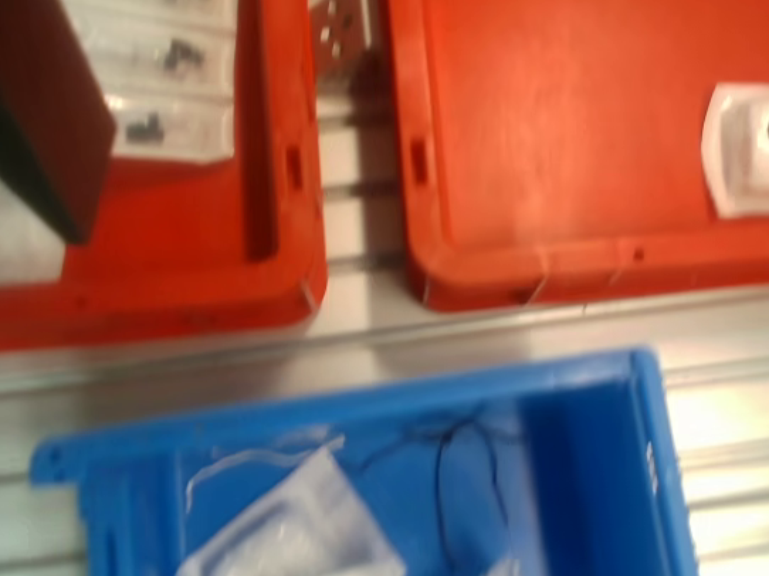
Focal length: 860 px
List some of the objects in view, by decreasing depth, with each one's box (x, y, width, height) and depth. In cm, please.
white plastic package: [105, 94, 129, 71]; 44.5 cm
white plastic package: [68, 6, 166, 93]; 44.1 cm
white string: [186, 434, 159, 80]; 42.3 cm

